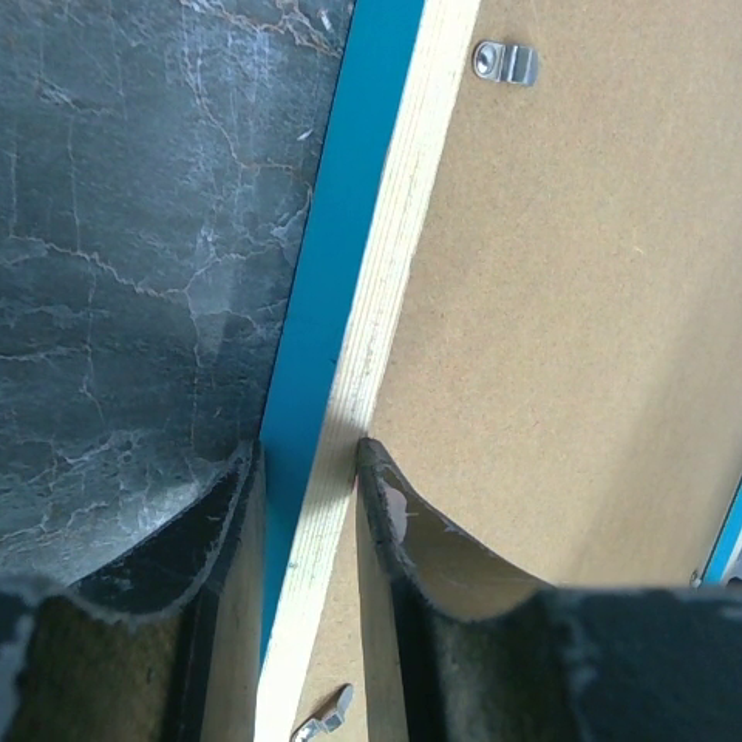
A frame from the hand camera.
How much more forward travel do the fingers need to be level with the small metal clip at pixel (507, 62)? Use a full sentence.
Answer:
Along the tool axis, the small metal clip at pixel (507, 62) sits beyond the tool tip by 3 in.
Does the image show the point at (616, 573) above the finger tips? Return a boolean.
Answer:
False.
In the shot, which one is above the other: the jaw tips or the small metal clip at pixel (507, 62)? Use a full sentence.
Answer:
The small metal clip at pixel (507, 62) appears above the jaw tips in the shot.
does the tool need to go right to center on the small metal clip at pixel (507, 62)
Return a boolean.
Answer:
True
